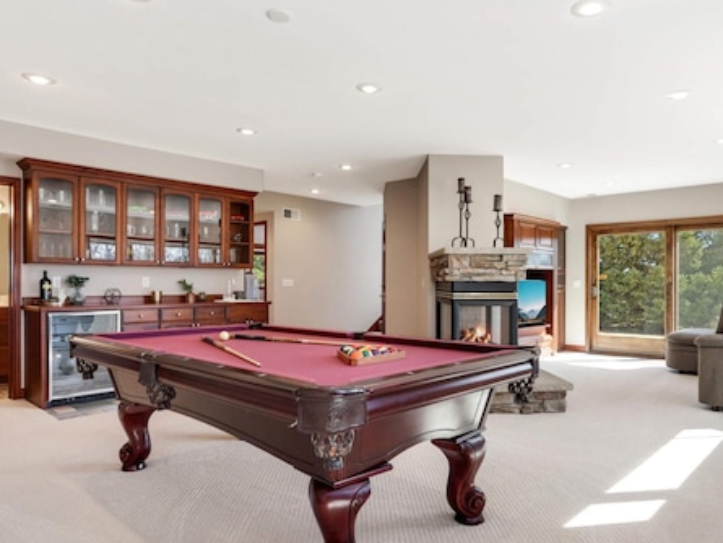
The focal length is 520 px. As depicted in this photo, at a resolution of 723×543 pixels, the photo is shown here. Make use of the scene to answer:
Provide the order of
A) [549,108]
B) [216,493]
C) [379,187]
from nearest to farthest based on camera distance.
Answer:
[216,493]
[549,108]
[379,187]

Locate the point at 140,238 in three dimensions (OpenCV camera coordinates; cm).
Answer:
(-222, -33, 550)

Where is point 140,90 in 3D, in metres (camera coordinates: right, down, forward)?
(-1.55, -1.28, 3.88)

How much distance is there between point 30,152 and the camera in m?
4.82

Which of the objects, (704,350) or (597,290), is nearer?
(704,350)

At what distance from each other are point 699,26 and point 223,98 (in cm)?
312

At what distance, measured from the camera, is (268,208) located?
7.88 m

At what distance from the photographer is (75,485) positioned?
2877mm

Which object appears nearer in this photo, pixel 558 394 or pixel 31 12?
pixel 31 12

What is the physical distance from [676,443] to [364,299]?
235 inches

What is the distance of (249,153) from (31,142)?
1893 mm

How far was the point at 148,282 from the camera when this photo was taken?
5666 mm

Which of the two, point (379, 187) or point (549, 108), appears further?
point (379, 187)

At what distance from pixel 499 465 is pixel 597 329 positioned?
5783 mm

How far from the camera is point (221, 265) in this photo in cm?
606

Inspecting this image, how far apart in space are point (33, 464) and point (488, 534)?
8.83 ft

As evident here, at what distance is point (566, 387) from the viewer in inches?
167

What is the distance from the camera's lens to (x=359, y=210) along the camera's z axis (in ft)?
29.3

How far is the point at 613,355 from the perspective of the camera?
7704mm

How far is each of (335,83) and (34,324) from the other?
337cm

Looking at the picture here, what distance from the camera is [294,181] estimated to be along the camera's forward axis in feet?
23.3

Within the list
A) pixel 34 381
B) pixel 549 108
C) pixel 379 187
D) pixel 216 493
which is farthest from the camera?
pixel 379 187

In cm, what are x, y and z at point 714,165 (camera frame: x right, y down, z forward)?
(410, -123, 579)
